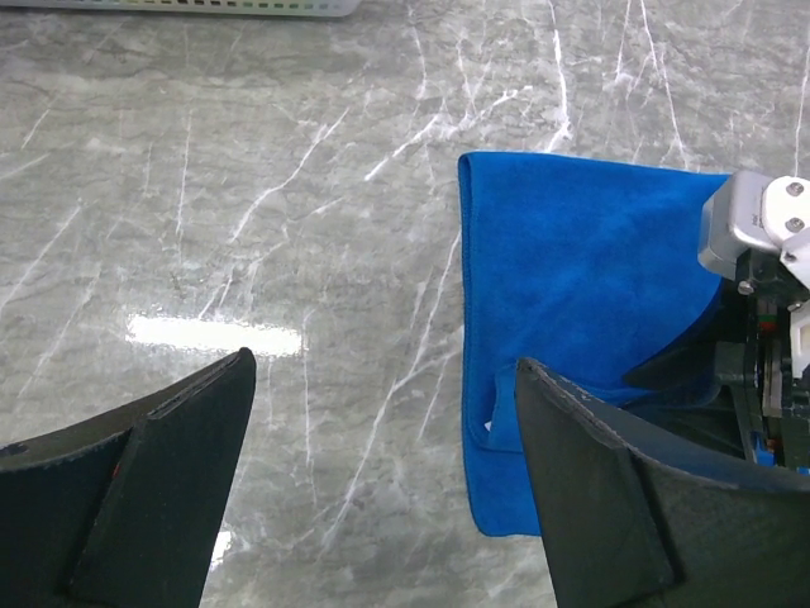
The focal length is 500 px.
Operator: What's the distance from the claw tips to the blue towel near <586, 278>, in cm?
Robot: Estimated at 27.2 centimetres.
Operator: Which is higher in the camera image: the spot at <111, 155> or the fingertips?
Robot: The spot at <111, 155> is higher in the camera image.
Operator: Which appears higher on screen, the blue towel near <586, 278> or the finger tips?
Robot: In the picture, the blue towel near <586, 278> appears higher than the finger tips.
